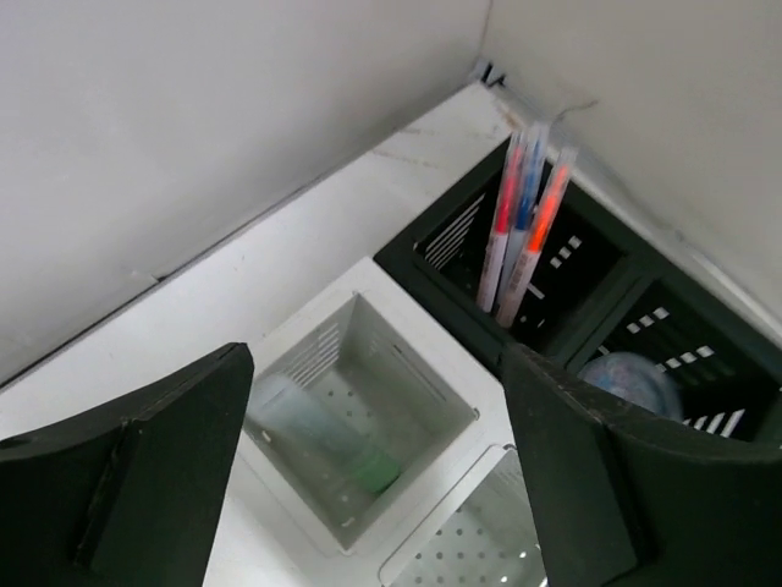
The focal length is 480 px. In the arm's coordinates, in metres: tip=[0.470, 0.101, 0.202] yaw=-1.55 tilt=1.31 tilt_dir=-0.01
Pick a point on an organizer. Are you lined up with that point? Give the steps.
Organizer: at (604, 294)
Going straight down, the gripper lands at: (355, 432)
Gap right in the picture: about 0.110 m
Gap up in the picture: about 0.047 m
Picture right, in the arm's axes = (cos(yaw), sin(yaw)) = (cos(-1.55), sin(-1.55)) = (0.021, -1.000)
Picture up, in the arm's axes = (-sin(yaw), cos(yaw)) = (1.000, 0.021)
Move = gap right * picture right + gap up * picture up = 0.110 * (0.021, -1.000) + 0.047 * (1.000, 0.021) = (0.049, -0.109) m
Target = tip + move = (0.470, 0.101) + (0.049, -0.109) = (0.519, -0.008) m
Distance to move = sqrt(0.049^2 + (-0.109)^2) = 0.120 m
Lined up (within 0.02 m)? 0.120 >= 0.02, so no
